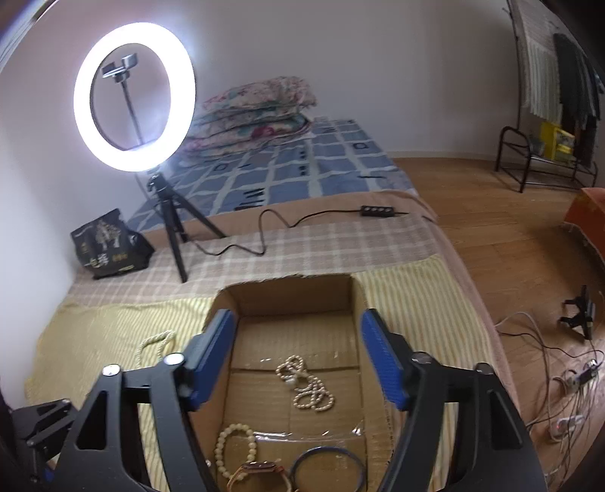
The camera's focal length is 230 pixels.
- Which would the camera see as farther away: point (x=405, y=248) or point (x=337, y=145)? Reply in plain English.
- Point (x=337, y=145) is more distant.
- hey which is further back, point (x=412, y=236) or point (x=465, y=192)
Reply in plain English.
- Point (x=465, y=192).
- Has point (x=151, y=292) got more than 60 cm of space between it and the camera? Reply YES or NO.
- NO.
- Compute the depth of point (x=419, y=312) in camera coordinates. (Unit: centimetres) Reply in plain English.
- It's 26.2 cm away.
- What's the depth of point (x=175, y=292) in this frame? (Unit: centimetres) Reply in plain English.
- Approximately 37.7 cm.
- Estimate the true distance between point (x=419, y=312) and point (x=337, y=145). (Unit: centimetres) Reply in plain English.
- ~80.8 cm
- Using depth, how far is point (x=412, y=236) from point (x=465, y=192)? (Unit: centimetres) Reply in plain English.
- Somewhere around 103.4 cm.
